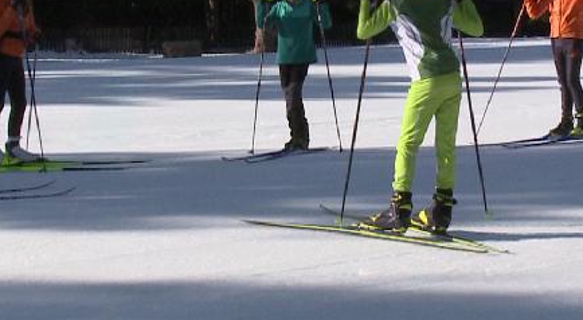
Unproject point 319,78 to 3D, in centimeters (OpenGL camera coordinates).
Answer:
(50, 149, -2228)

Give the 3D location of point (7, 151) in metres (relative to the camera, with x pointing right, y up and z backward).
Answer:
(-2.47, 0.08, -10.54)

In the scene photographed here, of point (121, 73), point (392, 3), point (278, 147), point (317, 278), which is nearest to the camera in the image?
point (317, 278)

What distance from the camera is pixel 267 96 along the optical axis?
18054 millimetres

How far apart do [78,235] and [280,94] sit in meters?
11.4

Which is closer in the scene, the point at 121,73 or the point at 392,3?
the point at 392,3

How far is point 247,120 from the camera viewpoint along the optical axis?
47.5 feet

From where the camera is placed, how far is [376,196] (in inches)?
329

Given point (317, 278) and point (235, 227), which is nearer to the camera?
point (317, 278)

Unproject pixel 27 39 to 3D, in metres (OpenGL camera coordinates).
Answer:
(-2.31, 1.05, -10.56)

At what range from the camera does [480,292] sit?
18.2 ft

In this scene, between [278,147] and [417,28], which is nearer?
[417,28]

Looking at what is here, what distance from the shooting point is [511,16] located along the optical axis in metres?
64.8

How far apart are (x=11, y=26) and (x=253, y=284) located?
5.51 m

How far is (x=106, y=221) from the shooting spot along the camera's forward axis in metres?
7.52

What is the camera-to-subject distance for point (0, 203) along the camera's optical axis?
8372mm

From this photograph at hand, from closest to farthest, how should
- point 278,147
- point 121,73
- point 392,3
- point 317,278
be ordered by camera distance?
point 317,278 → point 392,3 → point 278,147 → point 121,73

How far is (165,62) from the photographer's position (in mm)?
31573

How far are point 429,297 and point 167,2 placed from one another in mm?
45270

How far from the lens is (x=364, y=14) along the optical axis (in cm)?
717

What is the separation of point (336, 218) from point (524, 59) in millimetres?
20703

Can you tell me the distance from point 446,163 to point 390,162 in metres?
3.41

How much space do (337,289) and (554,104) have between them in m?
10.9
